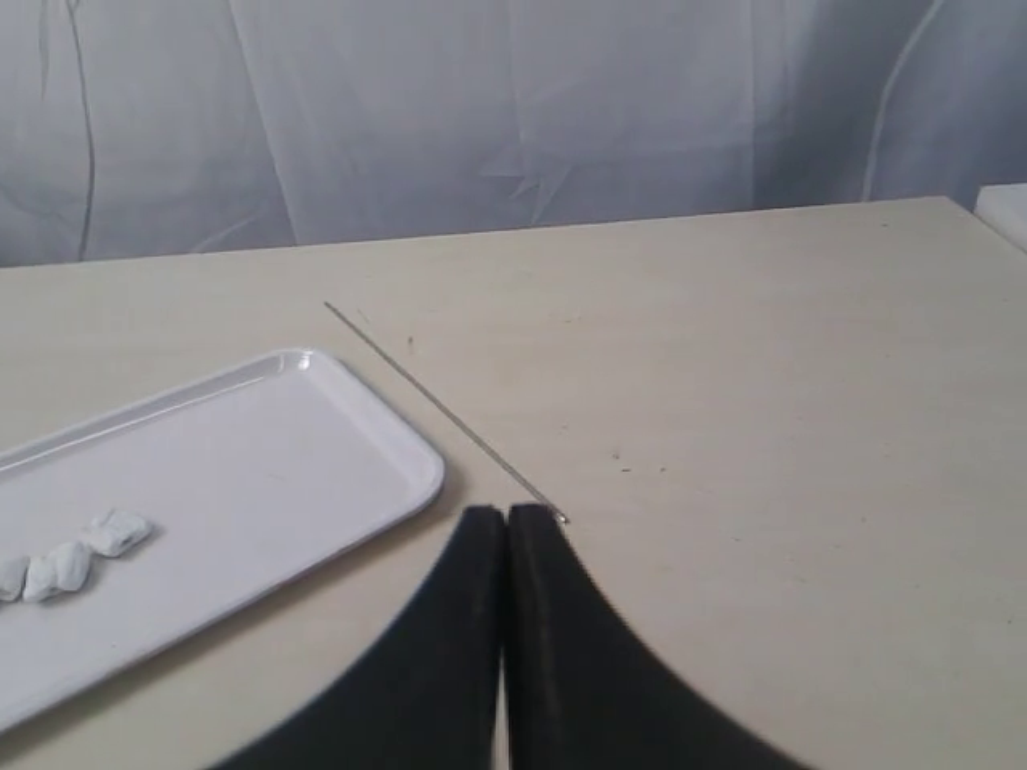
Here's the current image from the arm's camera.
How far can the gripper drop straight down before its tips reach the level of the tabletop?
6.9in
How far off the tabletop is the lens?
10.5in
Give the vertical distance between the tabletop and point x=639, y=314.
0.0in
